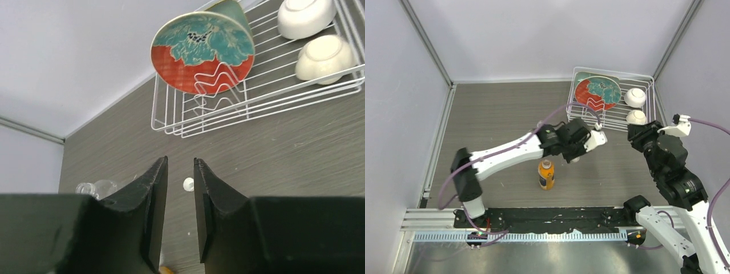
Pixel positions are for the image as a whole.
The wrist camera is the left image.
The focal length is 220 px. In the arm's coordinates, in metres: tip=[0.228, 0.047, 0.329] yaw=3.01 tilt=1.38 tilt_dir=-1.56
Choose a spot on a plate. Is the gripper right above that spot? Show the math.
Plate: pixel (202, 51)
Going straight down, the gripper lands at: (292, 215)
Error right in the picture: about -0.085 m
Error up in the picture: about 0.321 m
Picture right, in the arm's axes = (cos(yaw), sin(yaw)) = (cos(3.01), sin(3.01)) = (-0.991, 0.131)
Picture up, in the arm's axes = (-sin(yaw), cos(yaw)) = (-0.131, -0.991)
Move = error right * picture right + error up * picture up = -0.085 * (-0.991, 0.131) + 0.321 * (-0.131, -0.991) = (0.042, -0.329) m
Goal = tip + move = (0.228, 0.047) + (0.042, -0.329) = (0.270, -0.282) m
Distance to move = sqrt(0.042^2 + (-0.329)^2) = 0.332 m
Lined up (within 0.02 m)? 0.332 >= 0.02, so no
